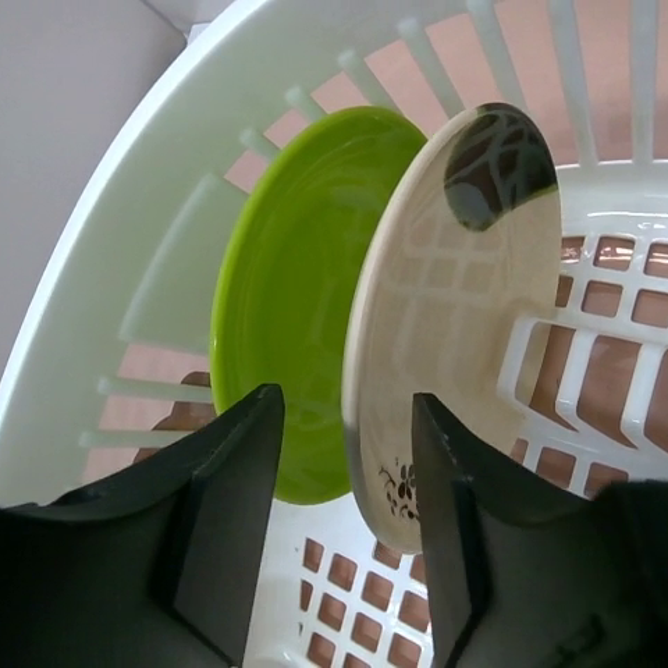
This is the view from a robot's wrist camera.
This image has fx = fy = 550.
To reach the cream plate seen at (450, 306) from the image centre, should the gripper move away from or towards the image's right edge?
towards
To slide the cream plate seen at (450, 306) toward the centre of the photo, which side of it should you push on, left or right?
right
